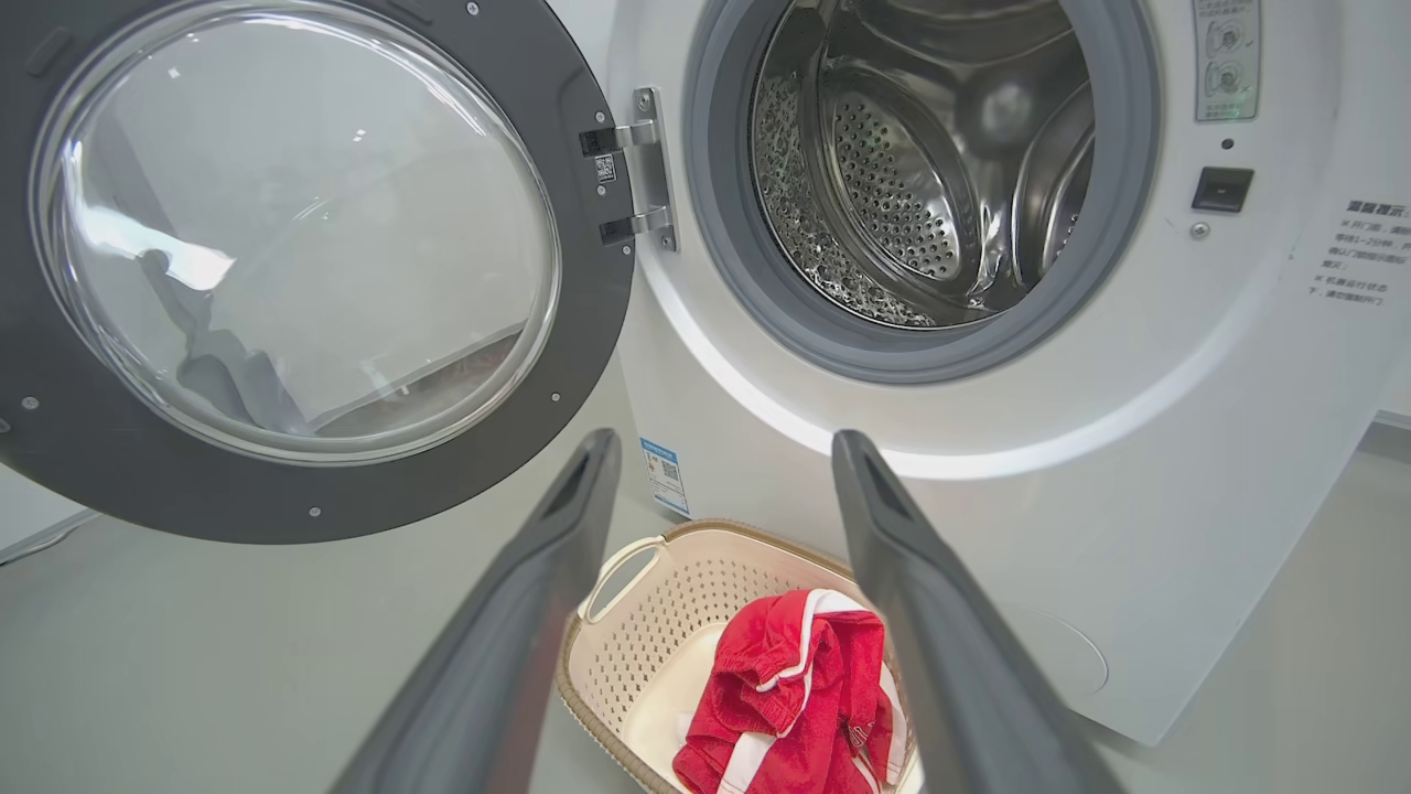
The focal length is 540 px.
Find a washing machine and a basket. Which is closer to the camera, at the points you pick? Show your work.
Washing machine: pixel (992, 229), depth ≈ 66.1 cm
Basket: pixel (639, 646), depth ≈ 53.2 cm
Compare the depths: 53.2 < 66.1
Closer to the camera: basket
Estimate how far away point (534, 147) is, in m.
0.393
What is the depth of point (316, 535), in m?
0.381
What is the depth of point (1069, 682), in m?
0.457
